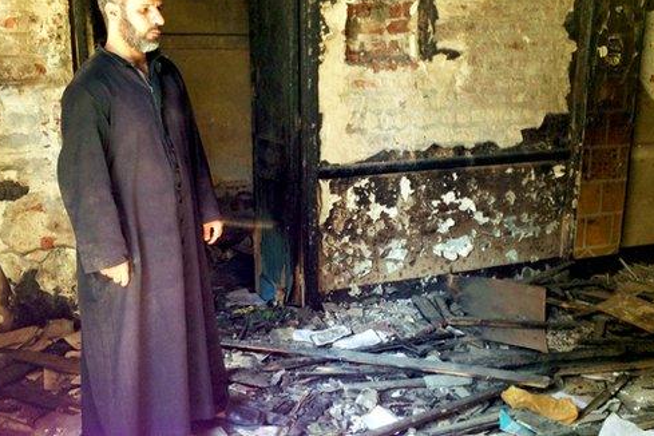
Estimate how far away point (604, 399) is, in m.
3.393
